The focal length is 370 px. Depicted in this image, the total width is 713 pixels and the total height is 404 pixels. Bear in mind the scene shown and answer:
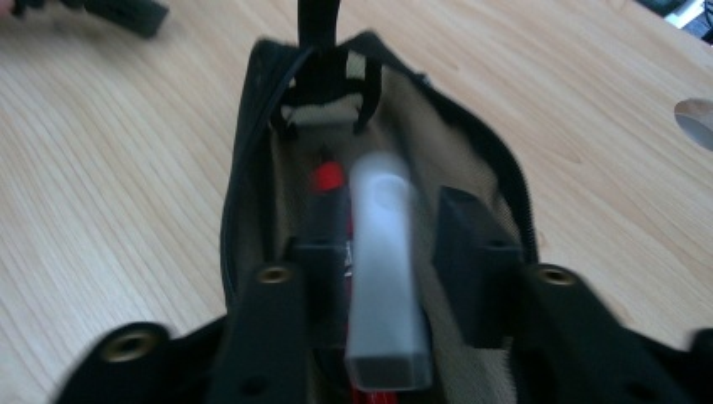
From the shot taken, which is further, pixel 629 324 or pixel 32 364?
pixel 629 324

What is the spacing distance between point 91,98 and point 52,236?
8.7 cm

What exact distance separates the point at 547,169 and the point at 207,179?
193 millimetres

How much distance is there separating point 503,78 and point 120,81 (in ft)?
0.81

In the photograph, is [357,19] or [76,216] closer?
[76,216]

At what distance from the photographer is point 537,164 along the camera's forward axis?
0.22m

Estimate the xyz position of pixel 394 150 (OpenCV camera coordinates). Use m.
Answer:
(0.022, -0.029, 0.208)

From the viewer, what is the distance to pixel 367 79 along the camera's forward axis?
0.610 feet

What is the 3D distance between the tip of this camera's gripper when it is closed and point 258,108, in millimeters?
62

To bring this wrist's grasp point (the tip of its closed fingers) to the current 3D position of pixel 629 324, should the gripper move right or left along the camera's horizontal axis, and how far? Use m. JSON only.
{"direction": "right", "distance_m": 0.122}

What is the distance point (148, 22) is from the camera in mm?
226

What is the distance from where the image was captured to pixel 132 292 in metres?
0.16

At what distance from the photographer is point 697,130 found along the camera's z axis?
0.25 m

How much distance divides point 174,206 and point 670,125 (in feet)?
1.02

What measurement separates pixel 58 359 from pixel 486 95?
263 mm

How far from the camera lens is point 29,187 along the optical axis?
0.595 ft

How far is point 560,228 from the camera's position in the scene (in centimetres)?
19.7

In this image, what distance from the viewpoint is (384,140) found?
0.694 feet

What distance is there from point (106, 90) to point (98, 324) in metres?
0.14

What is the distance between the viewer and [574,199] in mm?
206

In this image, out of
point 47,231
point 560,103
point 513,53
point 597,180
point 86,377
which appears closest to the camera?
point 86,377

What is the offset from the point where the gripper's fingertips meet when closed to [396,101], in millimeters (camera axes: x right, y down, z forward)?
(12, -57, 74)

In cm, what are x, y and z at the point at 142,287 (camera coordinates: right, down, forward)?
(-9.6, 3.8, 16.3)

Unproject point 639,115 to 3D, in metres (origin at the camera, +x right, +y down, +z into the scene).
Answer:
(0.191, -0.058, 0.243)

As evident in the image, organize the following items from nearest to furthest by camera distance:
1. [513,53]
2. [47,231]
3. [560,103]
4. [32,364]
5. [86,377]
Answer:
[86,377]
[32,364]
[47,231]
[560,103]
[513,53]

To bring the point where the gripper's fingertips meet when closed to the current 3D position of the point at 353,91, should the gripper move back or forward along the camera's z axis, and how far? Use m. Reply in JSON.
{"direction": "forward", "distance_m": 0.082}

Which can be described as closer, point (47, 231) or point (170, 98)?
point (47, 231)
